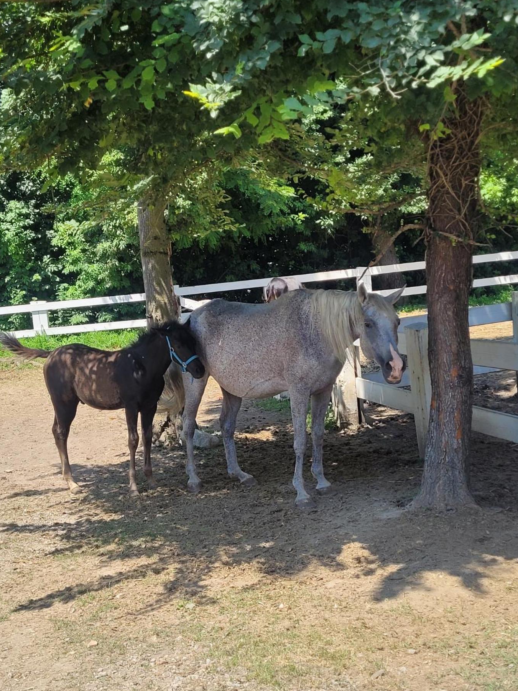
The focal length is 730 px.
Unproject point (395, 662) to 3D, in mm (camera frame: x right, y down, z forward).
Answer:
(661, 1541, 3518)

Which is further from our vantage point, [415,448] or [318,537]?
[415,448]

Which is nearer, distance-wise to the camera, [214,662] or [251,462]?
[214,662]

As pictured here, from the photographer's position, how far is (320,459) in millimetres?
6472

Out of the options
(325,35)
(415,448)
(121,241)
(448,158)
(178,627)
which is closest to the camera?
(325,35)

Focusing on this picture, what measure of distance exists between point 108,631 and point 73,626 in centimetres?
25

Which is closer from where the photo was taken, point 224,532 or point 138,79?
point 138,79

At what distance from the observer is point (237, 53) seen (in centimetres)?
400

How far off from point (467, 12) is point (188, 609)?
3.56 metres

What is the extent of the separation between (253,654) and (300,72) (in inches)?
124

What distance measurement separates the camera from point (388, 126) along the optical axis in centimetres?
599

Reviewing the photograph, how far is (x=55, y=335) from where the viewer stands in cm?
1586

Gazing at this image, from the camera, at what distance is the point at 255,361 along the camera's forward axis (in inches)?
260

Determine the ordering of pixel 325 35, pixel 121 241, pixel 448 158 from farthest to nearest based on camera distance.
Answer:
pixel 121 241
pixel 448 158
pixel 325 35

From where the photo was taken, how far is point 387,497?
19.1ft

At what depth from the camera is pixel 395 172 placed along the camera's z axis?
763cm

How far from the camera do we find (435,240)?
17.2ft

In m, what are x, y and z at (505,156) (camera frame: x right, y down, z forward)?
(2.21, -1.70, 6.52)

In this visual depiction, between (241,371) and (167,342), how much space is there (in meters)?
0.82

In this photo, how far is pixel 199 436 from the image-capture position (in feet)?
28.5

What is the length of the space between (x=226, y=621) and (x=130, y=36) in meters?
3.57

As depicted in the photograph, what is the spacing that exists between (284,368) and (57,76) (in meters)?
3.20

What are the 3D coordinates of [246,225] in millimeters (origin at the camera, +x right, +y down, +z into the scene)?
(-318, -3128, 18931)
